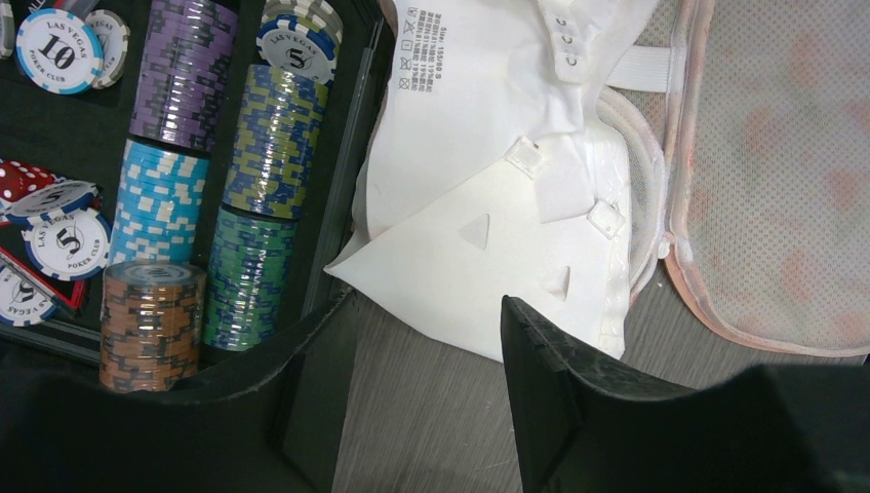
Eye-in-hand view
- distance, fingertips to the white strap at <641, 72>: 178 millimeters
